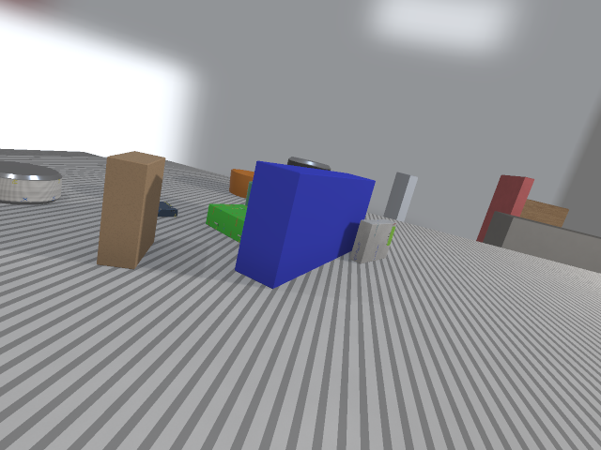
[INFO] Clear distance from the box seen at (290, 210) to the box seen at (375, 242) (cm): 1.2 centimeters
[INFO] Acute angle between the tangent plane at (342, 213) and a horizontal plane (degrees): 90°
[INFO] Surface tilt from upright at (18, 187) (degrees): 0°
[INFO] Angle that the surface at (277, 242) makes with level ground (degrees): 90°
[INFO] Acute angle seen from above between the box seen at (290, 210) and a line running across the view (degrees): 61°
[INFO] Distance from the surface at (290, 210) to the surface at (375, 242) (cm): 21.5 centimeters
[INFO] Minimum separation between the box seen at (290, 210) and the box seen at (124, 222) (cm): 8.9 centimeters
